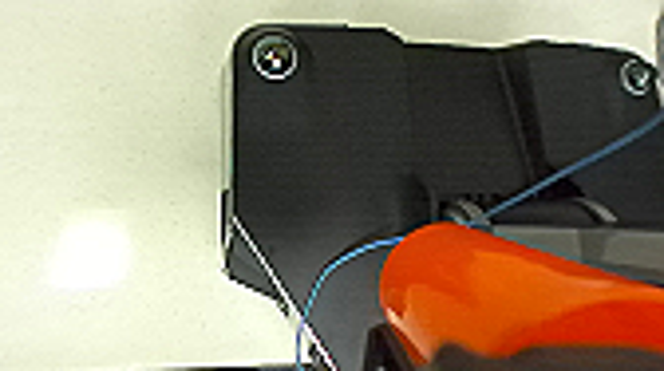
Need depth of the point at x=420, y=128 from the camera.
(A) 104.3 cm
(B) 50.2 cm
Answer: B
Is distance camera to the point at x=460, y=53 smaller than 85 cm?
(A) Yes
(B) No
Answer: A
I wonder if the point at x=496, y=353 is further away from the camera than the point at x=416, y=258.
(A) Yes
(B) No
Answer: B
Tell me the distance from the viewpoint to the point at x=104, y=183.
(A) 27.6 cm
(B) 17.8 cm
(C) 66.5 cm
(D) 42.9 cm
Answer: C
Please report the distance between the lens and the point at x=140, y=226.
(A) 66.8 cm
(B) 104.4 cm
Answer: A
If I'm looking through this camera, how far away is the point at x=567, y=76?
(A) 74.4 cm
(B) 52.3 cm
(C) 36.8 cm
Answer: B
Tell me how far it is between the point at x=416, y=258 and the point at x=567, y=76.
(A) 459.2 cm
(B) 219.2 cm
(C) 104.6 cm
(D) 49.9 cm
Answer: D
What distance separates the point at x=140, y=226 from the point at x=460, y=53?
(A) 63.1 cm
(B) 93.7 cm
Answer: A
